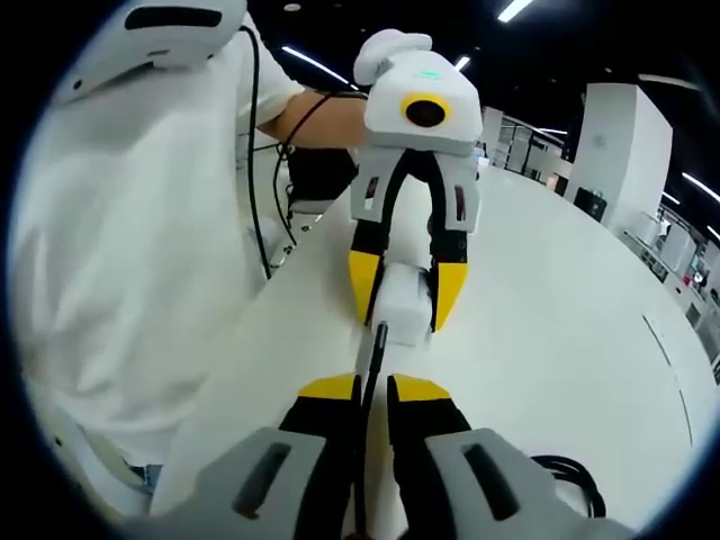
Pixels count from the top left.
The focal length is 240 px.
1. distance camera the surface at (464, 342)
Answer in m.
~0.161 m
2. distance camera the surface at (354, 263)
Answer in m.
~0.155 m
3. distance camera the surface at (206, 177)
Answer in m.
~0.159 m
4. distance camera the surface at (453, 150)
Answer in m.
~0.134 m
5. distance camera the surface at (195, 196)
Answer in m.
~0.148 m
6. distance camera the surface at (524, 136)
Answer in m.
~4.047 m
